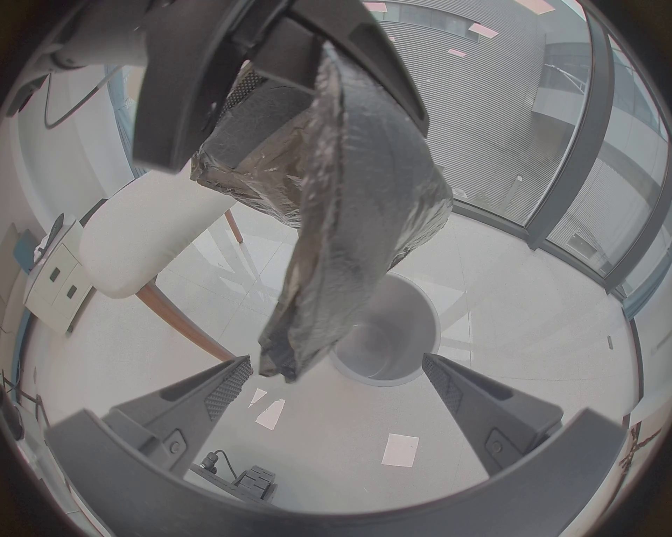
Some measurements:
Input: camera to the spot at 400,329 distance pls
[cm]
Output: approximately 43.5 centimetres
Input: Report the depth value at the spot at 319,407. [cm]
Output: approximately 39.3 centimetres
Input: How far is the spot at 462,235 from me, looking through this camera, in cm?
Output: approximately 77.1 centimetres
